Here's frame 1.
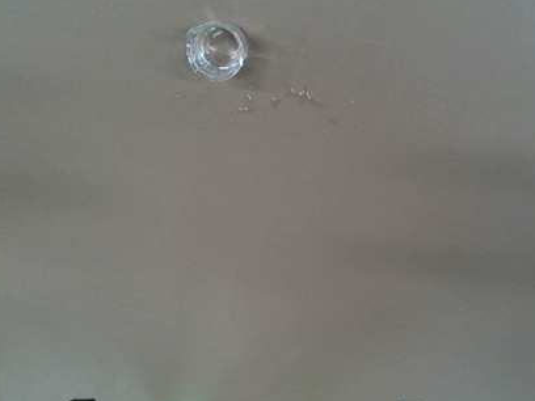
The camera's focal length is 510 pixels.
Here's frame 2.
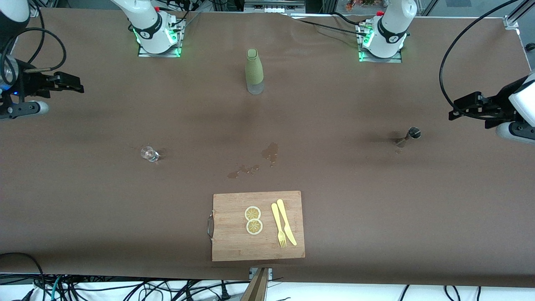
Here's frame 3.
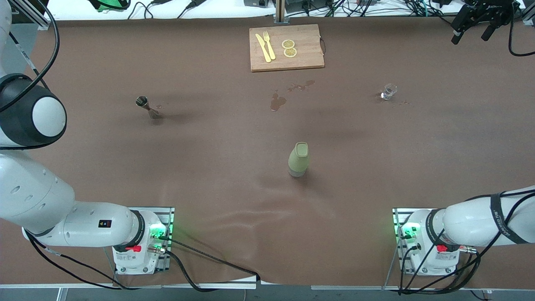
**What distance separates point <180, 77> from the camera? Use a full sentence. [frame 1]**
Measured from the camera, point <180, 77> is 0.509m away.

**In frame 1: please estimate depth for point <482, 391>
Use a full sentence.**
The range from the camera to point <482, 391> is 0.623m.

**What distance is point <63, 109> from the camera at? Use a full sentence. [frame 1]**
The z-distance from the camera to point <63, 109> is 0.531m.

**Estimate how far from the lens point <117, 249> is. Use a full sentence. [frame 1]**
The distance from the camera to point <117, 249> is 0.586m.

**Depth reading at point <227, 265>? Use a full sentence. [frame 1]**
The range from the camera to point <227, 265> is 0.582m.

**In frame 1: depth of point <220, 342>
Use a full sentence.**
Relative to the camera, point <220, 342> sits at a depth of 0.624m.

